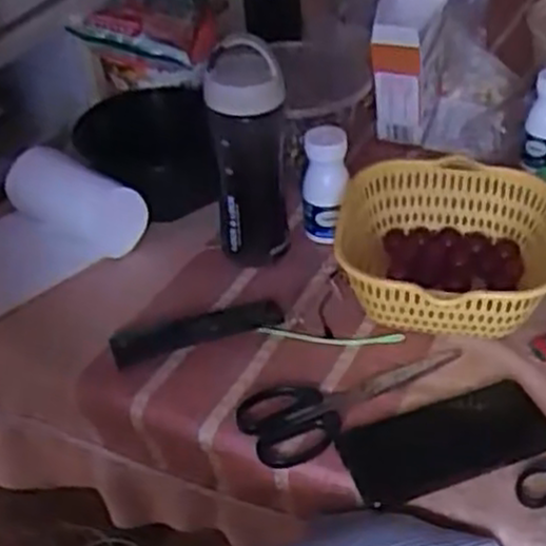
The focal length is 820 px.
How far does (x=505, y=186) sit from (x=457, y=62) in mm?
311

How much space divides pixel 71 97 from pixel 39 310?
0.450 metres

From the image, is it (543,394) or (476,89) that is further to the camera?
(476,89)

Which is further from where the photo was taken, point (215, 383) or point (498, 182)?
point (498, 182)

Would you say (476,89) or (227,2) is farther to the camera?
(227,2)

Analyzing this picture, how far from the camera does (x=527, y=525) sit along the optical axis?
56.2 centimetres

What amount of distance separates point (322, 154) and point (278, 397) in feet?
0.802

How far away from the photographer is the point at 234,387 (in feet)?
2.224

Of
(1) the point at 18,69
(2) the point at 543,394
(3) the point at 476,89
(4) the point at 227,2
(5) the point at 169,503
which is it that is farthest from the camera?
(4) the point at 227,2

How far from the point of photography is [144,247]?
82.7 cm

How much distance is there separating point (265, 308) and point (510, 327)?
0.217 m

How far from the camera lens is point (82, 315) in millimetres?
764

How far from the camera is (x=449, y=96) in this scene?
999 mm

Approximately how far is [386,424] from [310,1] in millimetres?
766

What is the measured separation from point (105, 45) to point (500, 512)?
0.595m

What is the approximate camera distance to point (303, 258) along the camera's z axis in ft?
2.670

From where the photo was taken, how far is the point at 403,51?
0.866 meters

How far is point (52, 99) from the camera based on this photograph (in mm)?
1152

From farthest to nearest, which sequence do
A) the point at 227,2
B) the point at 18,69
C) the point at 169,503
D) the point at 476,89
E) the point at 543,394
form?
1. the point at 227,2
2. the point at 18,69
3. the point at 476,89
4. the point at 169,503
5. the point at 543,394

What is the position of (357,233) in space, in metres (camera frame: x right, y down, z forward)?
(0.081, -0.038, 0.791)

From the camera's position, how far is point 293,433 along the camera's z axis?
637mm

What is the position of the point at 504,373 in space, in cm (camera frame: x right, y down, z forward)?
(19.4, 8.4, 67.4)

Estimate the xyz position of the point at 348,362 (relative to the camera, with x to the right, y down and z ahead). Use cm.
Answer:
(6.5, 7.7, 70.2)
